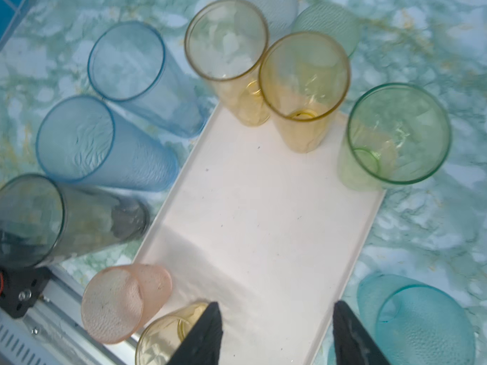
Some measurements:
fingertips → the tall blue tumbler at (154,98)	9.3 inches
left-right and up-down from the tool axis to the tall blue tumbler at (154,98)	left by 4.8 inches, up by 1.9 inches
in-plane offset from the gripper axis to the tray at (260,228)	left by 0.6 inches, down by 4.7 inches
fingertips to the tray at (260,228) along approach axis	8.2 inches
